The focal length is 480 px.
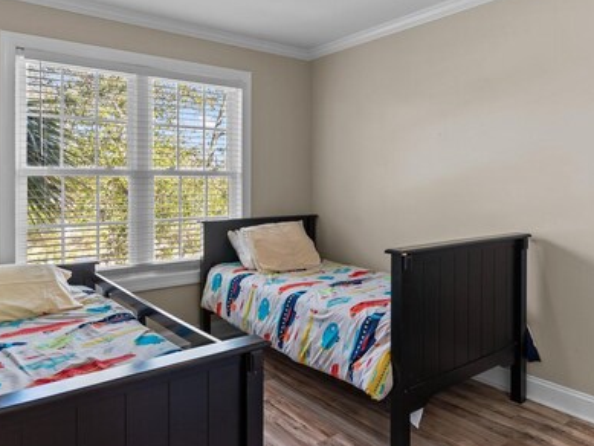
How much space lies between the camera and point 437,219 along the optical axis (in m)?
3.18

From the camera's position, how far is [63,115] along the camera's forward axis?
3.07m

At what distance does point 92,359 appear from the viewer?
6.19ft

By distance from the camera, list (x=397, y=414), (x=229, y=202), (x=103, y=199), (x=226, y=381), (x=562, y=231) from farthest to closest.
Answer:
1. (x=229, y=202)
2. (x=103, y=199)
3. (x=562, y=231)
4. (x=397, y=414)
5. (x=226, y=381)

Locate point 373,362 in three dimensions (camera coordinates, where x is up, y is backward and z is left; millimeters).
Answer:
(-631, -2218, -354)

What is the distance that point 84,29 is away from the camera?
3071 millimetres

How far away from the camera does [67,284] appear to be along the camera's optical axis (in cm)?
279

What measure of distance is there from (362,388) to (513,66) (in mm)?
1977

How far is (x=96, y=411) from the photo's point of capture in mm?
1217

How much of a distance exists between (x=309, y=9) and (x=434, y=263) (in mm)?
1963

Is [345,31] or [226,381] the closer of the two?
[226,381]

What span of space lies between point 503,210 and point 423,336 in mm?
1085

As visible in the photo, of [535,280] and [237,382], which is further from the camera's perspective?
[535,280]

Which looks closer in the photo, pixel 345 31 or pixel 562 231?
pixel 562 231

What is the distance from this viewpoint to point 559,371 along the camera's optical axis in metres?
2.60

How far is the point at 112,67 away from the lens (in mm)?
3188

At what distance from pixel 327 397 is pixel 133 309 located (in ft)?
3.93

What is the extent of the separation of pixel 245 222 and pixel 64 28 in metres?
1.82

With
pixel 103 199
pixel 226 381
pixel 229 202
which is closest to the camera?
pixel 226 381

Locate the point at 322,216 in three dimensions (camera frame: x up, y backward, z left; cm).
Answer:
(7, -415, -23)

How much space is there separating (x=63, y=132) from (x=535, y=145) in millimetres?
2881

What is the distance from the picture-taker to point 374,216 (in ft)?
12.0

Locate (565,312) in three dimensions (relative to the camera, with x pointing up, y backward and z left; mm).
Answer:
(-478, -2556, -1458)
